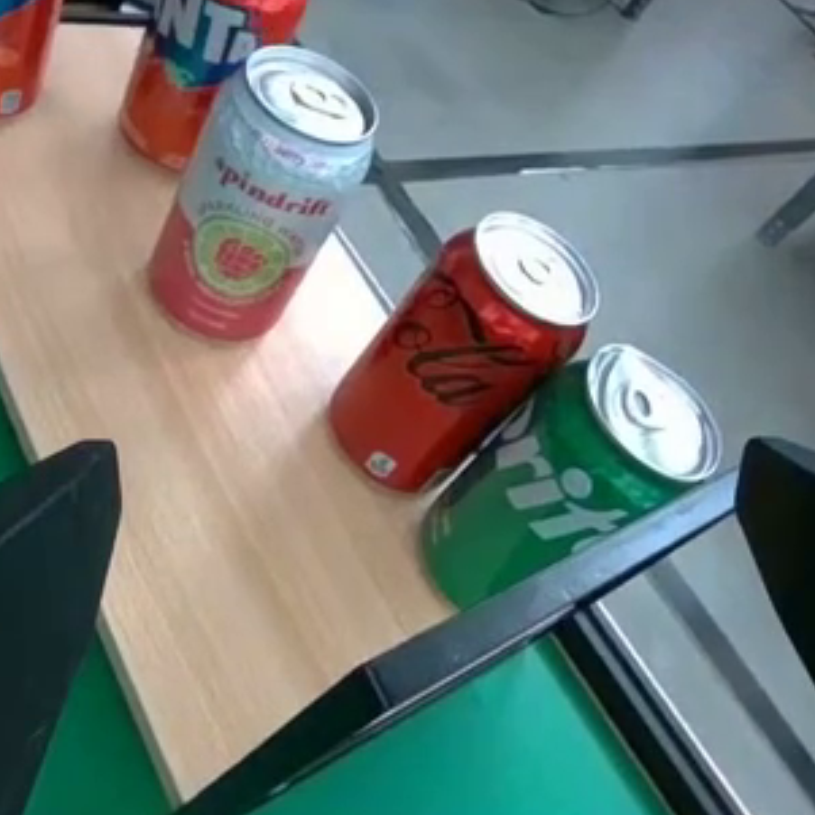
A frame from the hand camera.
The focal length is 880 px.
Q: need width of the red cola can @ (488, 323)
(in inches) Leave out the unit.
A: 2.3
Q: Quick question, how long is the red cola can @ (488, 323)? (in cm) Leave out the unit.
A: 12.8
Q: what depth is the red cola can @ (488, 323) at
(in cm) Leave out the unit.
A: 31.6
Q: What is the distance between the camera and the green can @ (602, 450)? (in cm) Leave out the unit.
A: 29.1
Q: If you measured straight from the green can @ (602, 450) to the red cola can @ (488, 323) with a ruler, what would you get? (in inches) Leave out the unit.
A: 2.4
